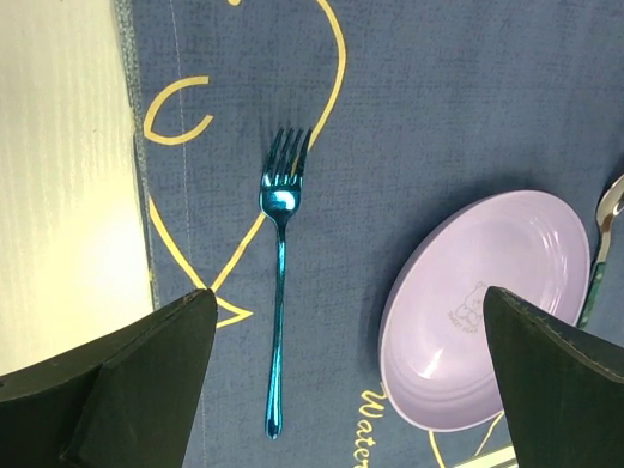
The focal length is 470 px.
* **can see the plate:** 1
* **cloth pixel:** (459,83)
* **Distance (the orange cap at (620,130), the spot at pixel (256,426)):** not found
